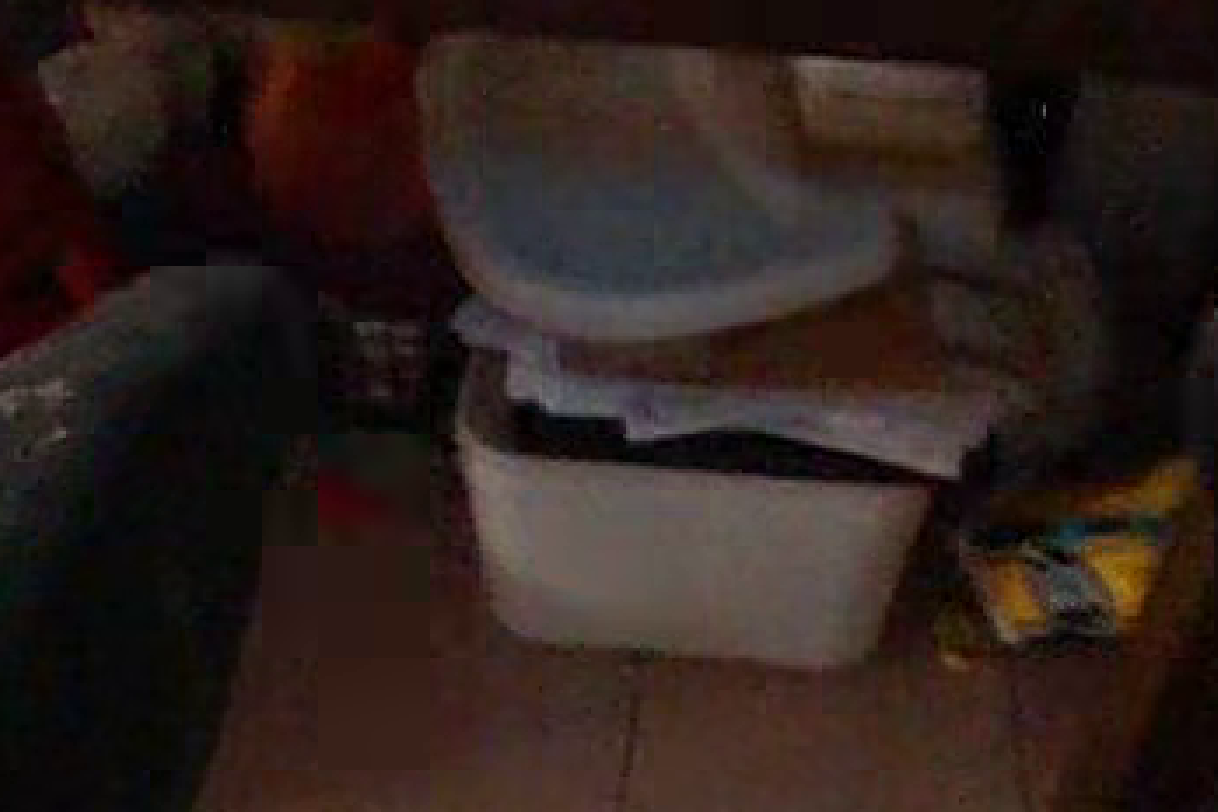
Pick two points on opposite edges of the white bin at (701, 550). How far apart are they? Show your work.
Real size ≈ 29.0 cm
Opposite edges: (463, 480), (886, 605)
Apparent size = √((886 − 463)² + (605 − 480)²) = 441 px
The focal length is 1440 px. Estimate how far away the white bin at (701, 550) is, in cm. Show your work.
Depth = focal length × real size ÷ apparent size = 1440 × 29.0 ÷ 441 = 94.7 cm
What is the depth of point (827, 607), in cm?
94.3
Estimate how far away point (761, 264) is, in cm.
90.3
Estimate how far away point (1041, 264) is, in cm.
98.4
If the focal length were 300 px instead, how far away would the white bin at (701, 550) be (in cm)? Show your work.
Depth = focal length × real size ÷ apparent size = 300 × 29.0 ÷ 441 = 19.7 cm
